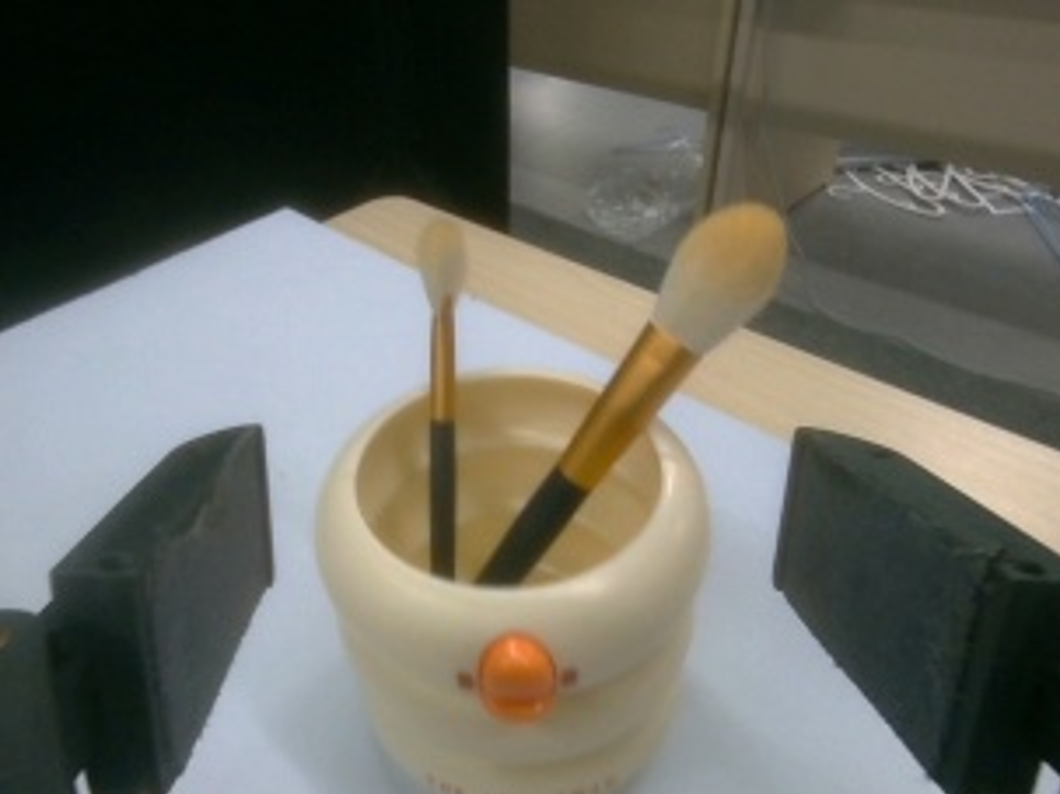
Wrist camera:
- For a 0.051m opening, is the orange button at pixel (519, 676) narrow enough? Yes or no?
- Yes.
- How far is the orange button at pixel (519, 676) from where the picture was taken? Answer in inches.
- That's 6.3in.
